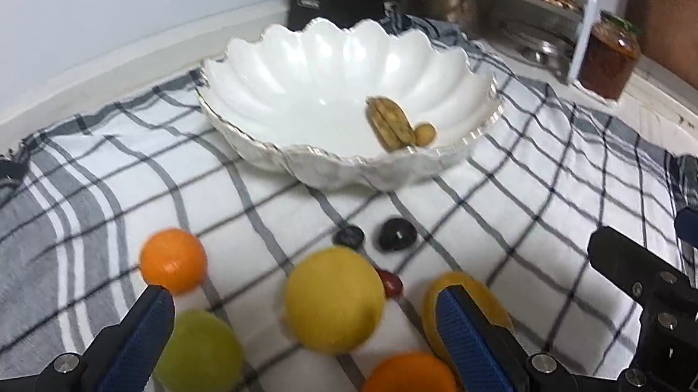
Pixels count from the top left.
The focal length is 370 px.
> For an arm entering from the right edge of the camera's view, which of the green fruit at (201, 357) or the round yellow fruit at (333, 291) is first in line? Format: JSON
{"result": "the round yellow fruit"}
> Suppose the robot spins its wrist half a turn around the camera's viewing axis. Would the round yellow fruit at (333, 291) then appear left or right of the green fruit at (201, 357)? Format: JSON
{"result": "left"}
